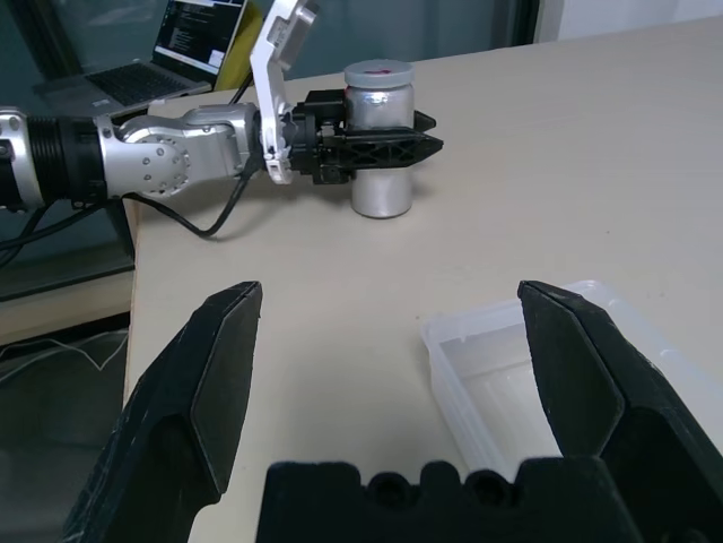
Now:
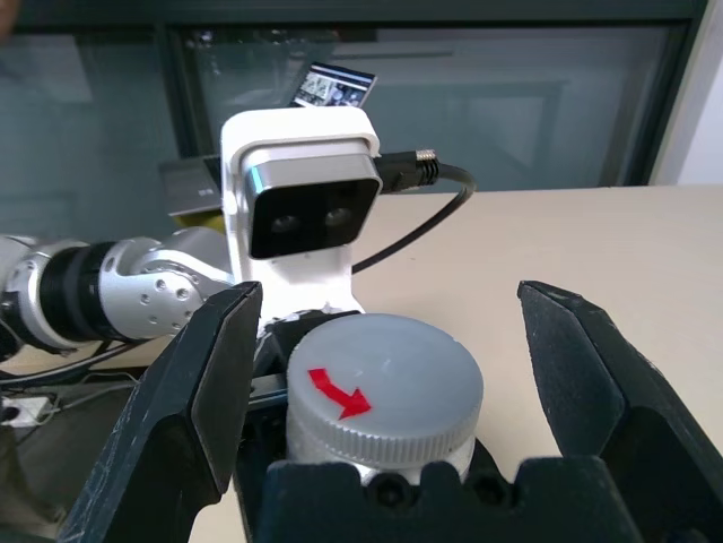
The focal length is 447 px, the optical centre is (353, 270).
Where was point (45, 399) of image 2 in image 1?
out of view
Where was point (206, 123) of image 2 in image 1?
[72, 50]
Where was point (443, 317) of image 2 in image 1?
hidden
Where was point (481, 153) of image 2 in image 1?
[370, 53]
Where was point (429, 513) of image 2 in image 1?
on the gripper
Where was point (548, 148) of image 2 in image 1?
[431, 42]
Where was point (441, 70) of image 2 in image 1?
out of view
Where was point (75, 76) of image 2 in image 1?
out of view
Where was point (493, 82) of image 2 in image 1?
out of view
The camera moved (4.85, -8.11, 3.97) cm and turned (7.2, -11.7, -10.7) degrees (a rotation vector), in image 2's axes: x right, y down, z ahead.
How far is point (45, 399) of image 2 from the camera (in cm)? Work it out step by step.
Same point in image 1: out of view, so can't triangulate
Depth by eye ≈ 117.1 cm
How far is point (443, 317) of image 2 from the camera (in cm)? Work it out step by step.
Same point in image 1: hidden, so can't triangulate
Depth by eye ≈ 42.6 cm
